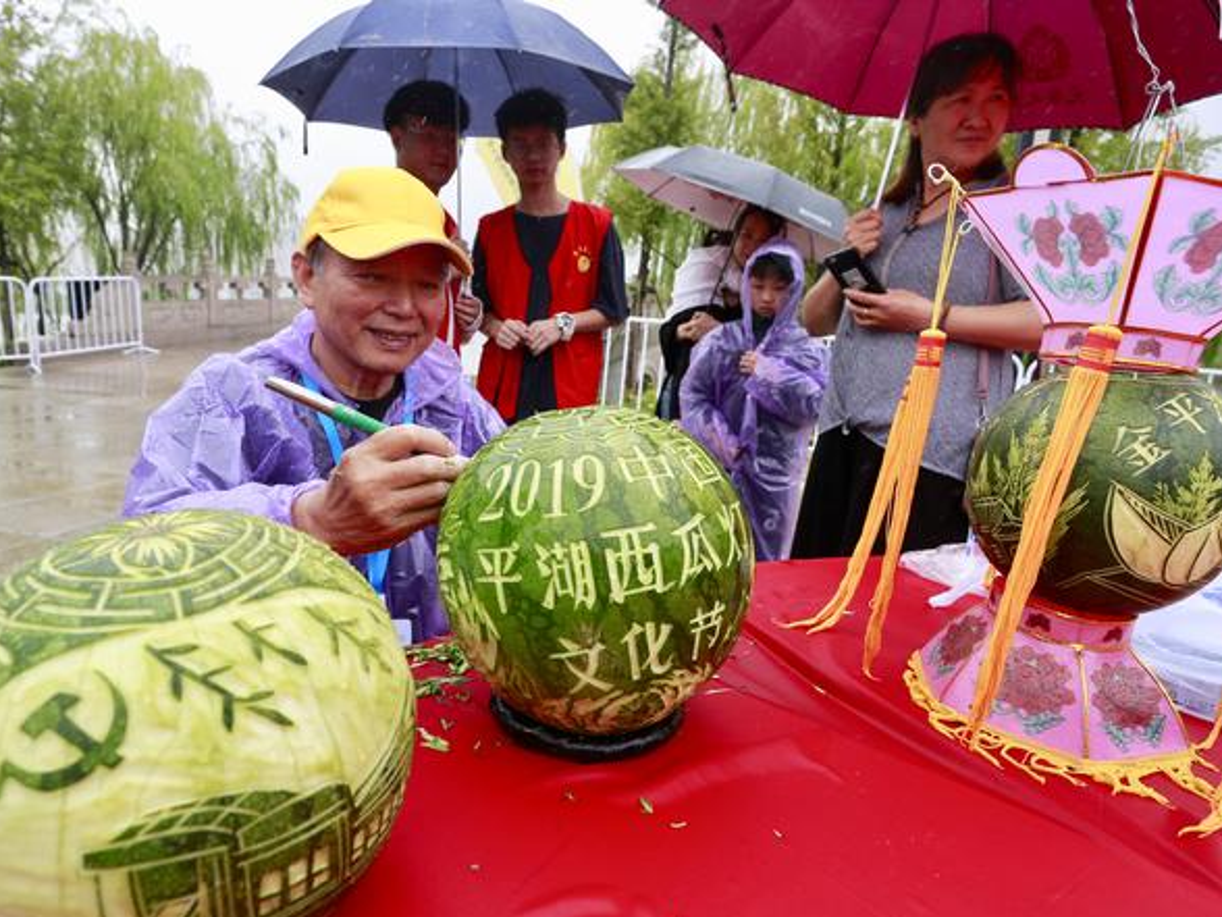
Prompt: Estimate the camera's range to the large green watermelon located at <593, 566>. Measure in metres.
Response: 0.86 m

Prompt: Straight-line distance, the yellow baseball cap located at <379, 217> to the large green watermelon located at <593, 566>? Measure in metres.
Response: 0.60 m

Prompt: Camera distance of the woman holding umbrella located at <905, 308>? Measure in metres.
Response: 1.64 m

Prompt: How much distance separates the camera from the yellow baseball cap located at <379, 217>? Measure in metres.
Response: 1.22 m

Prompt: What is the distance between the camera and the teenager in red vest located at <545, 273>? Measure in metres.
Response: 2.52 m

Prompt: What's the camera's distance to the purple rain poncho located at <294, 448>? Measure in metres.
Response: 1.32 m

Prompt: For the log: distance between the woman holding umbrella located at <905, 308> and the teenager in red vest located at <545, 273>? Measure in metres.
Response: 1.11 m

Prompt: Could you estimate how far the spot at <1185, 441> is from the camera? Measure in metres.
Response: 0.94 m

